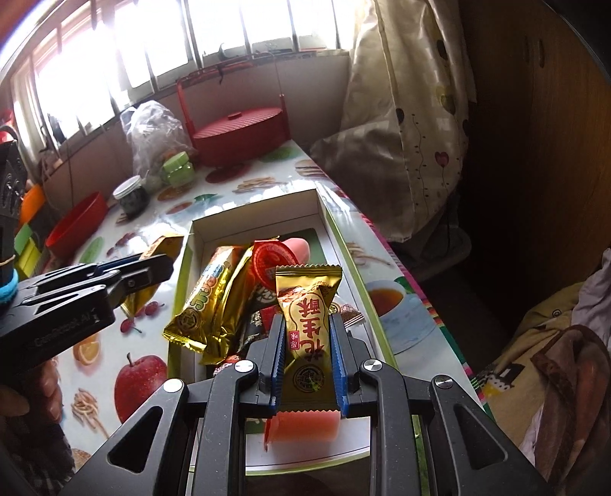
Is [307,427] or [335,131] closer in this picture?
[307,427]

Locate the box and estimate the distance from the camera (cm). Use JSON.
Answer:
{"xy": [256, 214], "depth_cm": 25.6}

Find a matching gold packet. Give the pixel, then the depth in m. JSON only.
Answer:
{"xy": [305, 305], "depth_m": 0.115}

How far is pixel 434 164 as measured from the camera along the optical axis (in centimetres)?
47.9

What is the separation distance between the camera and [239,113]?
1.454 feet

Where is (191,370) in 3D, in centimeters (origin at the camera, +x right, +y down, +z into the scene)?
(-9.1, 8.9, 15.8)

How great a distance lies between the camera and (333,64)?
526 millimetres

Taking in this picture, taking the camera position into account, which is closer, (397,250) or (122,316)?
(122,316)

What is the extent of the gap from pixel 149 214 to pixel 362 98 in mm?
629

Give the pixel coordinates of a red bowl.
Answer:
[76, 224]

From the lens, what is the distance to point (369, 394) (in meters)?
0.067

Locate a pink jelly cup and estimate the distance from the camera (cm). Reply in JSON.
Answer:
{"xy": [305, 425], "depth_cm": 10.4}

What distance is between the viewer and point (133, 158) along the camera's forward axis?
15.17 inches

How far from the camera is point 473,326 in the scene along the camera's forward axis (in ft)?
2.060

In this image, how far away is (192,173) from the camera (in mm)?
400

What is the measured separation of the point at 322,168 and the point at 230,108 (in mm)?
318

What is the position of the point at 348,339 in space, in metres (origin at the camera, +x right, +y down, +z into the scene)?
(0.018, 0.034, 0.094)

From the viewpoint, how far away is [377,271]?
0.206 metres

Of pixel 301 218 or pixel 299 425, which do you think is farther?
pixel 301 218

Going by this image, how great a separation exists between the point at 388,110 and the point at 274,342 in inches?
27.04

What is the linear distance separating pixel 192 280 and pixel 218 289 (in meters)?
0.049

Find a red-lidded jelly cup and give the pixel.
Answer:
[272,263]
